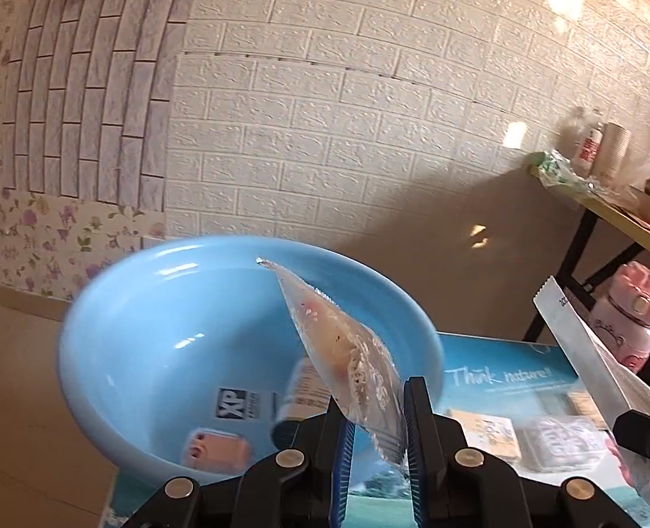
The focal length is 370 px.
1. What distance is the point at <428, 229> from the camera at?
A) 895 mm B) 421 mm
A) 895 mm
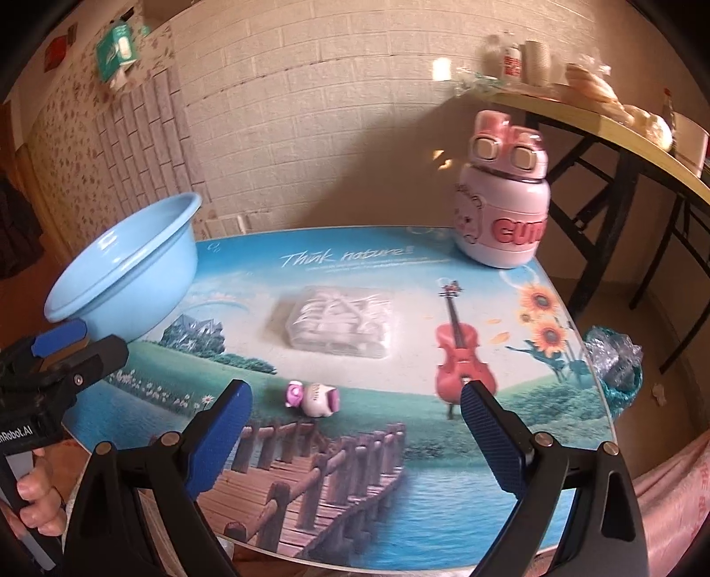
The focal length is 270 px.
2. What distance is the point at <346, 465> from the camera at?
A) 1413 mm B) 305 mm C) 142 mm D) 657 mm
C) 142 mm
